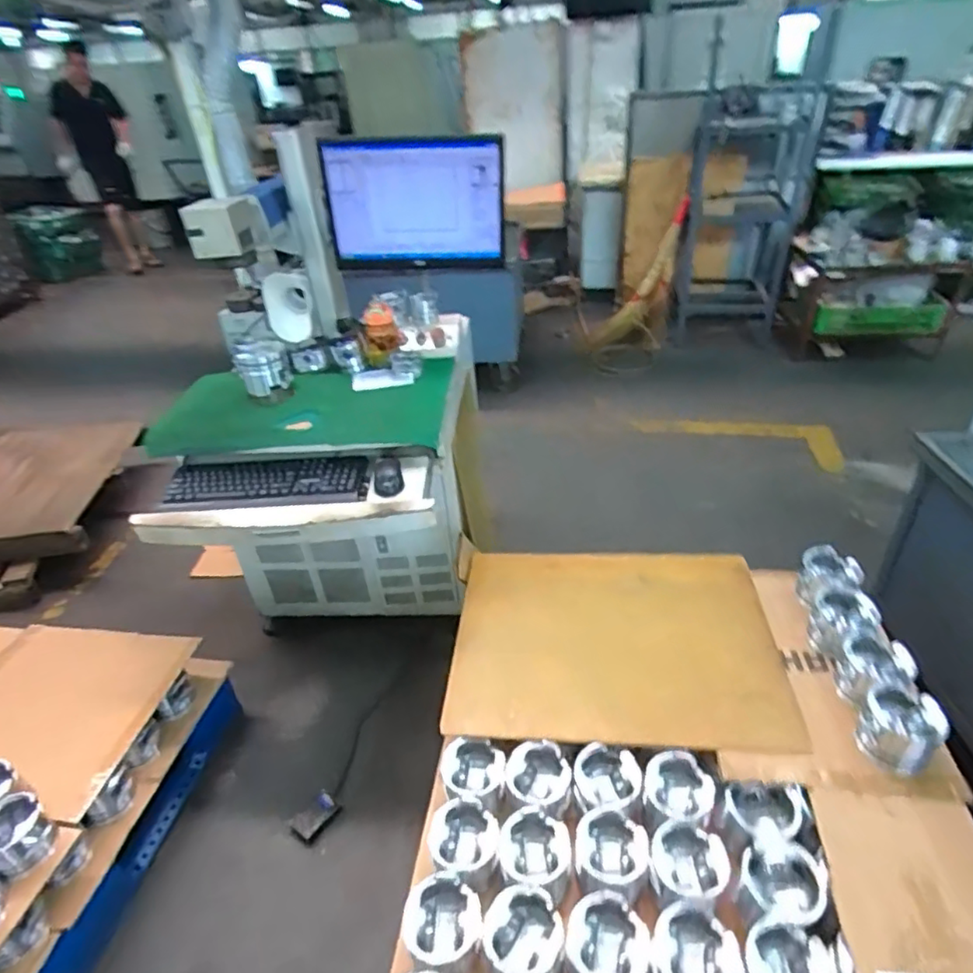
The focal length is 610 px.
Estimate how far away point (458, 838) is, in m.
0.970
